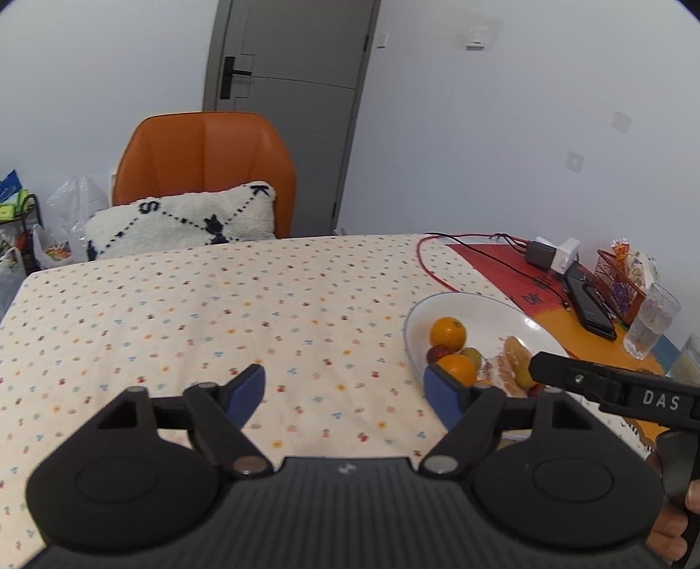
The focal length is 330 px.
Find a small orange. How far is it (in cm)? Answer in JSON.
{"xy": [448, 332], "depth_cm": 31.3}
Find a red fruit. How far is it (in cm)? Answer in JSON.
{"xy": [436, 352], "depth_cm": 30.1}
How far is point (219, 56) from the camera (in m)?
1.209
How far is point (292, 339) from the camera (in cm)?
31.5
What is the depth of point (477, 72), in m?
0.928
